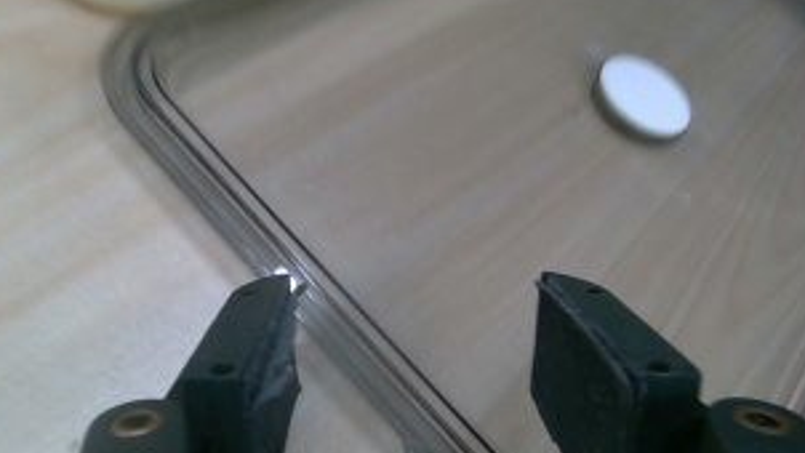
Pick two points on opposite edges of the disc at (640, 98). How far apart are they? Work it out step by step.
Actual span ≈ 3.6 cm
Opposite edges: (599, 73), (686, 125)
Span in pixels = √((686 - 599)² + (125 - 73)²) = 101 px
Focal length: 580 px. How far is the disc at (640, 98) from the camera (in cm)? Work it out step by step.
Distance = focal length · actual span / span in pixels = 580 · 3.6 / 101 = 20.7 cm
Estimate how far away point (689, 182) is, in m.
0.193
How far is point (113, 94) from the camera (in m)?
0.147
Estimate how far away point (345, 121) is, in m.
0.164
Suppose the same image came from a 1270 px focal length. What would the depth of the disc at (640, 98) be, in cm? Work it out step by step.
Distance = focal length · actual span / span in pixels = 1270 · 3.6 / 101 = 45.3 cm
